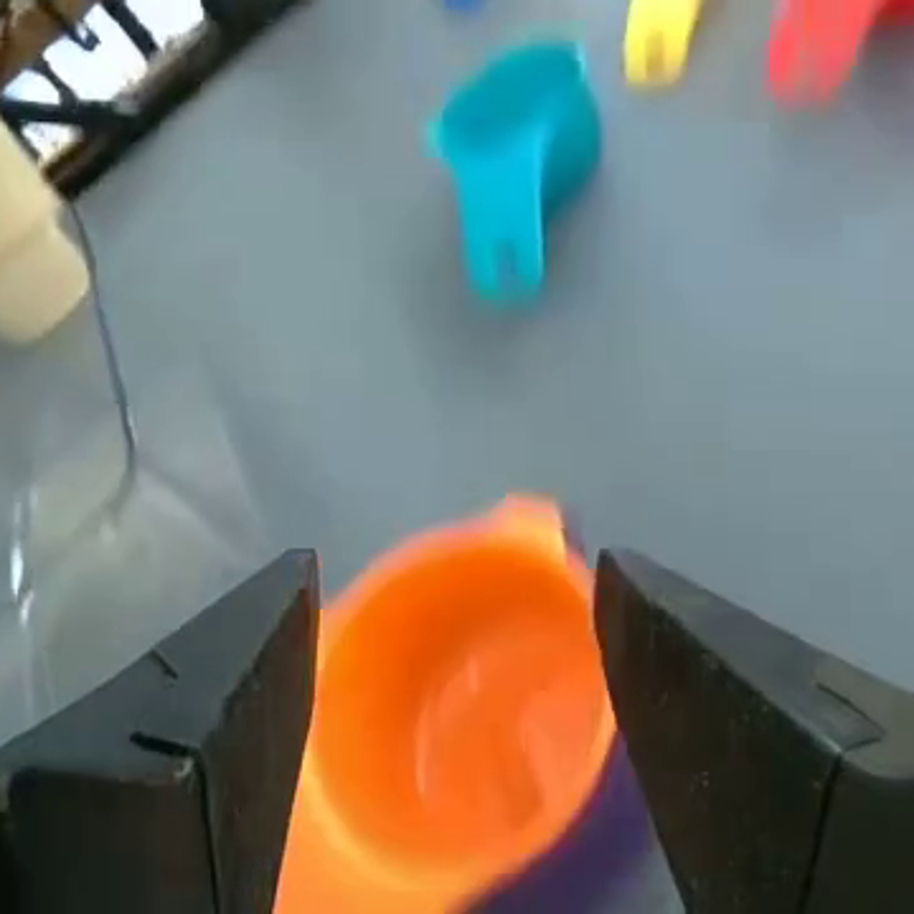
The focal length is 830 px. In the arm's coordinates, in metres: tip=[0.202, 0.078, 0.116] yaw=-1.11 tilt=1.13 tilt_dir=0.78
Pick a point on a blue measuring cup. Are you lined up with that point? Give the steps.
Blue measuring cup: pixel (514, 156)
Going straight down, the gripper lands at: (758, 837)
Offset right in the picture ≈ -0.018 m
Offset up in the picture ≈ 0.247 m
Picture right, in the arm's axes = (cos(yaw), sin(yaw)) = (cos(-1.11), sin(-1.11)) = (0.445, -0.896)
Picture up, in the arm's axes = (-sin(yaw), cos(yaw)) = (0.896, 0.445)
Move = offset right × picture right + offset up × picture up = -0.018 × (0.445, -0.896) + 0.247 × (0.896, 0.445) = (0.213, 0.126) m
Target = tip + move = (0.202, 0.078) + (0.213, 0.126) = (0.415, 0.204) m
Length of the move = √(0.213² + 0.126²) = 0.247 m
Lined up (within 0.02 m)? 0.247 ≥ 0.02, so no
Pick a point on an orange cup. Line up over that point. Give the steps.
Orange cup: pixel (463, 732)
Going straight down, the gripper lands at: (758, 837)
Offset right in the picture ≈ -0.070 m
Offset up in the picture ≈ 0.034 m
Picture right, in the arm's axes = (cos(yaw), sin(yaw)) = (cos(-1.11), sin(-1.11)) = (0.445, -0.896)
Picture up, in the arm's axes = (-sin(yaw), cos(yaw)) = (0.896, 0.445)
Move = offset right × picture right + offset up × picture up = -0.070 × (0.445, -0.896) + 0.034 × (0.896, 0.445) = (-0.001, 0.078) m
Target = tip + move = (0.202, 0.078) + (-0.001, 0.078) = (0.201, 0.156) m
Length of the move = √((-0.001)² + 0.078²) = 0.078 m
Lined up before the move (within 0.02 m)? 0.078 ≥ 0.02, so no
